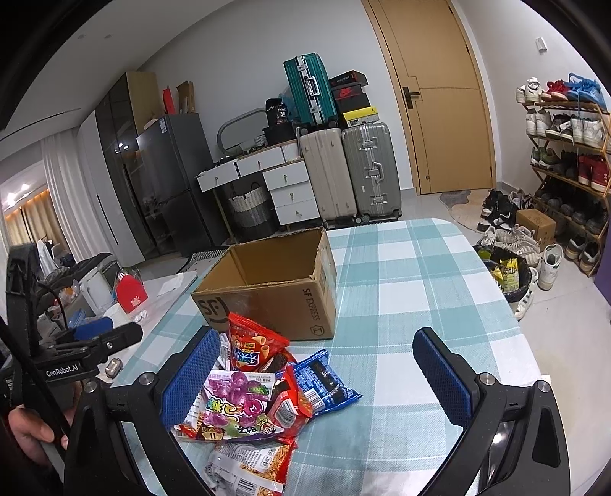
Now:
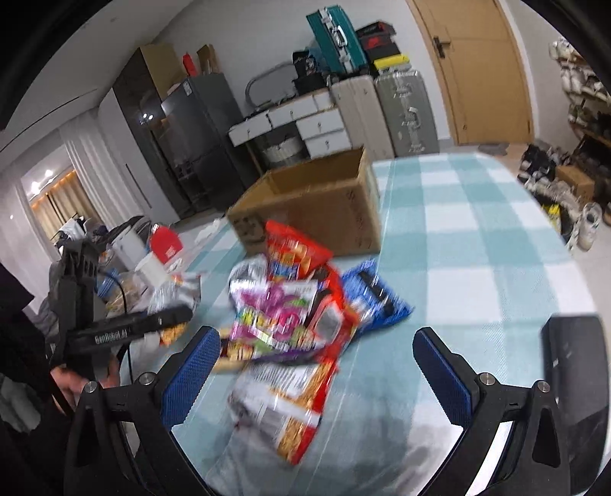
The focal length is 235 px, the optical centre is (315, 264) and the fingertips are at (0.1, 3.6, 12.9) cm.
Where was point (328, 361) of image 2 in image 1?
[287, 441]
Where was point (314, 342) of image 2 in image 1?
[275, 428]
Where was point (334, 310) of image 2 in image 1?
[290, 404]
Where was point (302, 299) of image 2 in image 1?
[262, 387]
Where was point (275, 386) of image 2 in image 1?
[245, 463]
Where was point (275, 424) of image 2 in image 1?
[249, 491]
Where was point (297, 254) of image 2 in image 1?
[257, 343]
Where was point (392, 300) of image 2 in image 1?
[342, 388]
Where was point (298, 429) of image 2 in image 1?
[267, 494]
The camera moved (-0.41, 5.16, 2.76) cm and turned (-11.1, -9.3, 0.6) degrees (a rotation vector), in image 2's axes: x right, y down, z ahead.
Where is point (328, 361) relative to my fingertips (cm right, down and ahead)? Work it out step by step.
In image 1: (287, 441)
Lens distortion: too large to triangulate
Estimated depth ≈ 17.1 cm
Right of the camera ≈ 1.0 cm
Down from the camera ≈ 7.5 cm
Offset = (right, down, depth) − fingertips = (1.0, 7.5, 17.1) − (0.1, 3.6, 12.9) = (0.9, 3.9, 4.2) cm
Would the fingertips close on that exact spot? no
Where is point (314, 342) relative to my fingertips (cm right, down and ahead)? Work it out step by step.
In image 1: (275, 428)
Lens distortion: too large to triangulate
Estimated depth ≈ 16.9 cm
Right of the camera ≈ -0.1 cm
Down from the camera ≈ 5.9 cm
Offset = (right, down, depth) − fingertips = (-0.1, 5.9, 16.9) − (0.1, 3.6, 12.9) = (-0.2, 2.3, 4.0) cm
Would the fingertips close on that exact spot? no
